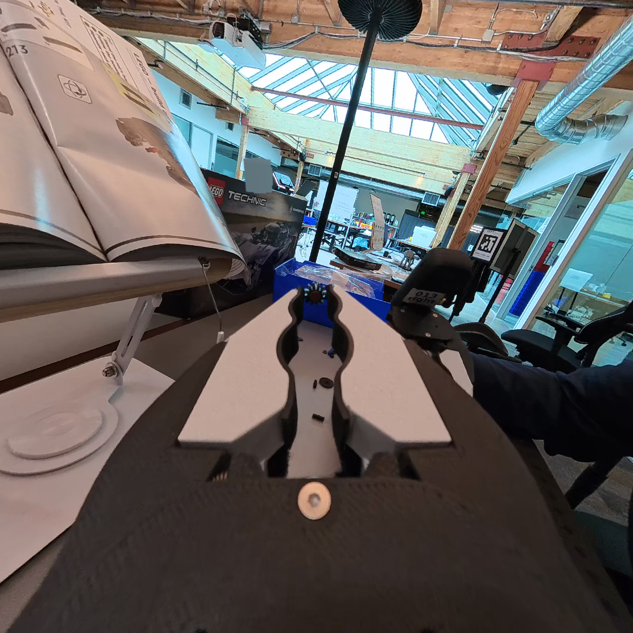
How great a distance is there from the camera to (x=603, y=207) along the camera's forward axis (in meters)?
3.116

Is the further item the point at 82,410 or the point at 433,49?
the point at 433,49

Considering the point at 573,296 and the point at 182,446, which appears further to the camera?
the point at 573,296

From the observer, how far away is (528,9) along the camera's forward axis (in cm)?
281.7

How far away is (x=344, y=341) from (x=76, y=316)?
0.500m

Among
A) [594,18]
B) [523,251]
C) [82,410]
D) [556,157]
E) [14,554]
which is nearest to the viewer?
[14,554]

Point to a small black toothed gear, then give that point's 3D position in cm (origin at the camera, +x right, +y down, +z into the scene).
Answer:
[313, 296], at (-0.2, -1.1, 14.5)

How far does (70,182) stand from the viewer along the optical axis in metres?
0.179

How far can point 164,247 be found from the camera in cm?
21.0

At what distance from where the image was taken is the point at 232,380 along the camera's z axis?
3.11 inches

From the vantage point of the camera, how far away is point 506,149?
3.239 meters

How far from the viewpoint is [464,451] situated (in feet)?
0.200

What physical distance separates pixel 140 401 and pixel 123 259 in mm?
186

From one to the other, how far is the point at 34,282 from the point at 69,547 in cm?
15.5

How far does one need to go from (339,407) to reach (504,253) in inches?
76.82

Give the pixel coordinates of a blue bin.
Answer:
(282, 285)

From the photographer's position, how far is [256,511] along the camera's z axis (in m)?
0.048

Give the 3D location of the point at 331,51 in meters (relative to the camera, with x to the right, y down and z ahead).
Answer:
(0.203, -3.591, 3.600)

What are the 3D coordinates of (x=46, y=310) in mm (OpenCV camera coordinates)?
(-164, -4, 161)
